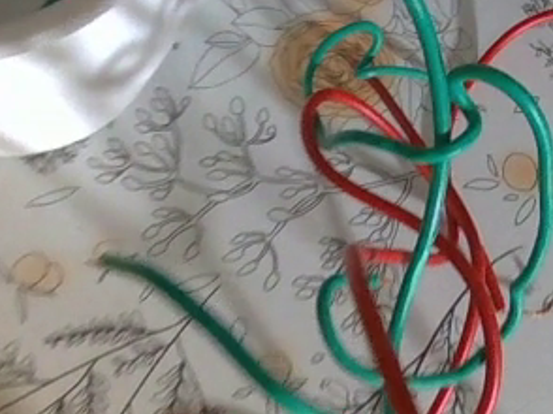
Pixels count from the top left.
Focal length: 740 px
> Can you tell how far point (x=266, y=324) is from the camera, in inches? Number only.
7.5
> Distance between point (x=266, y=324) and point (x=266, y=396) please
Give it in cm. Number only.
1.9
